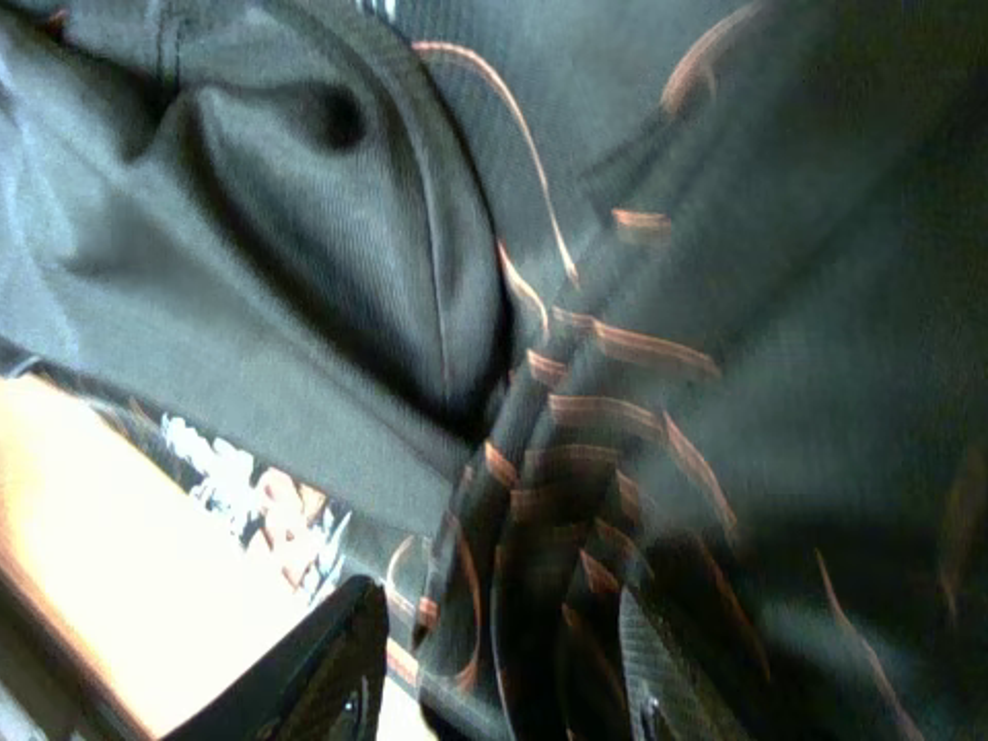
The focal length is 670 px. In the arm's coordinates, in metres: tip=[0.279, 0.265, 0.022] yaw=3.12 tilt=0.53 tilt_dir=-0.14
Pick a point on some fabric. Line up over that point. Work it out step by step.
Fabric: pixel (449, 188)
Spot straight below the gripper: (511, 599)
Gap right in the picture ~ -0.013 m
Gap up in the picture ~ 0.058 m
Picture right, in the arm's axes = (cos(yaw), sin(yaw)) = (cos(3.12), sin(3.12)) = (-1.000, 0.022)
Picture up, in the arm's axes = (-sin(yaw), cos(yaw)) = (-0.022, -1.000)
Move = gap right * picture right + gap up * picture up = -0.013 * (-1.000, 0.022) + 0.058 * (-0.022, -1.000) = (0.012, -0.058) m
New position = tip + move = (0.279, 0.265) + (0.012, -0.058) = (0.291, 0.207) m
Length of the move = sqrt(0.012**2 + (-0.058)**2) = 0.059 m
Lined up before the move (within 0.02 m)? 0.059 >= 0.02, so no
